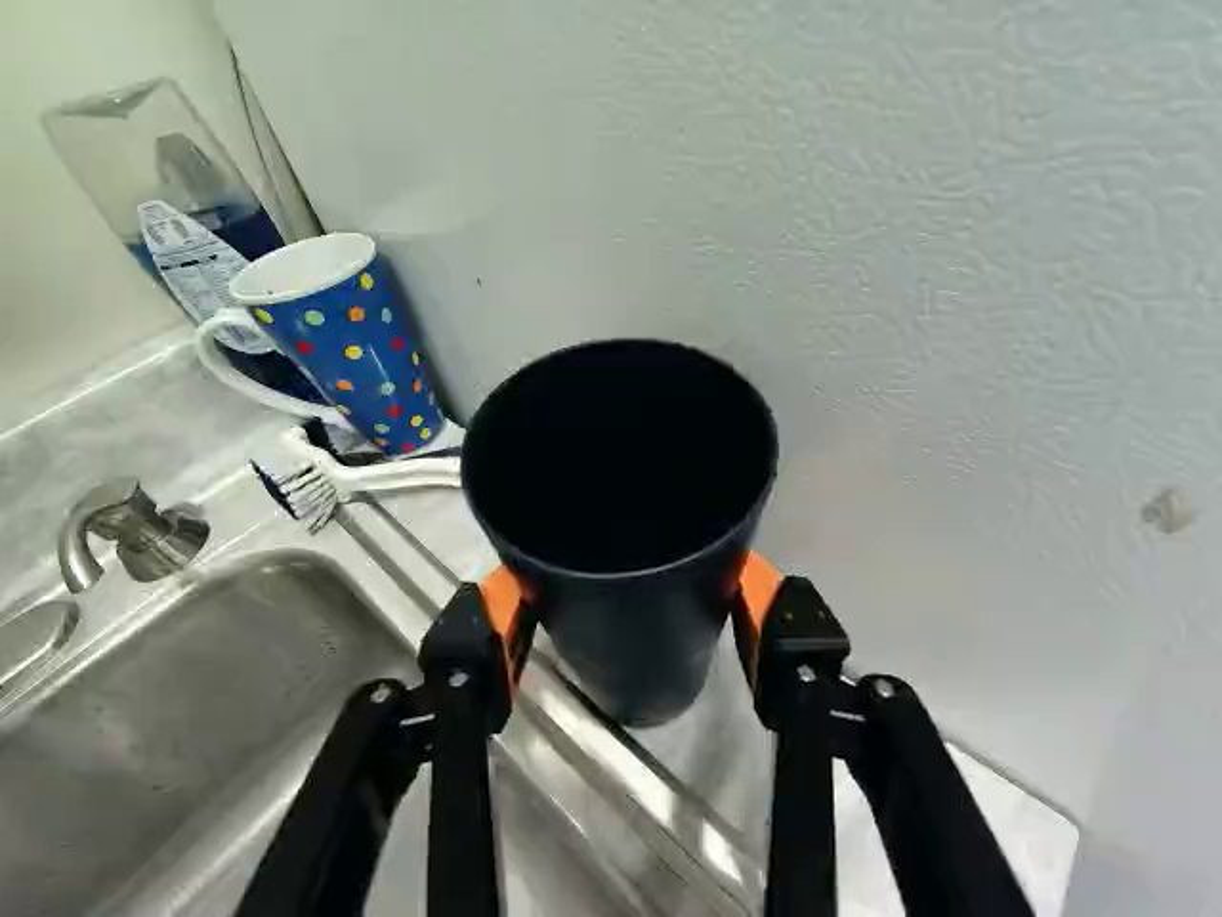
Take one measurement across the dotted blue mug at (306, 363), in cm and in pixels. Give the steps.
Physical span: about 12.5 cm
Endpoints: (239, 389), (408, 326)
Span in the image = sqrt((408 - 239)^2 + (389 - 326)^2) = 180 px
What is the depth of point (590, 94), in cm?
13.7
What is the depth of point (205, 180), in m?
0.295
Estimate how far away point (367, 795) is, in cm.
10.1
